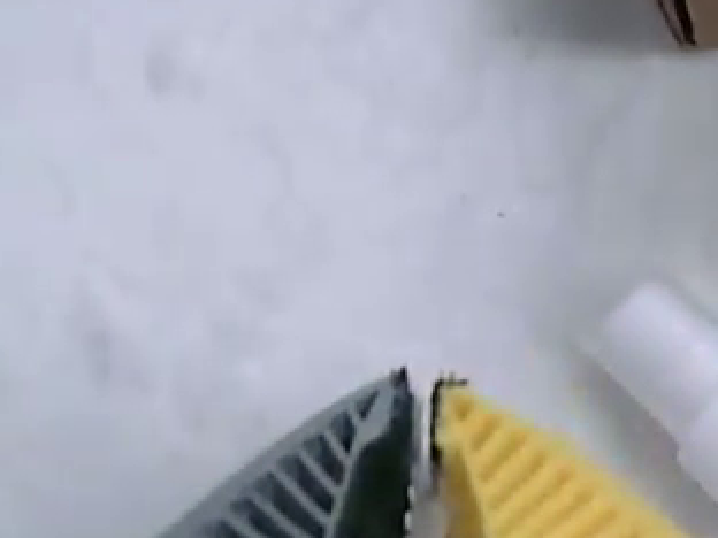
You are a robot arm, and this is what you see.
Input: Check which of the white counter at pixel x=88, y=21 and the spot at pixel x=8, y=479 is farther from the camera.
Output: white counter at pixel x=88, y=21
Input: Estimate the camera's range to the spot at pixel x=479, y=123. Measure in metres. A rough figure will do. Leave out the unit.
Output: 0.20
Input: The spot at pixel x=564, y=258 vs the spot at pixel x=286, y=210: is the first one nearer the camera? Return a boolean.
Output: true
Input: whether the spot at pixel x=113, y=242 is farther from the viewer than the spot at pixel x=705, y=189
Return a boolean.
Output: true
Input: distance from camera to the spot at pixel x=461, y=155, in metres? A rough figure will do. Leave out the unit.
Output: 0.20
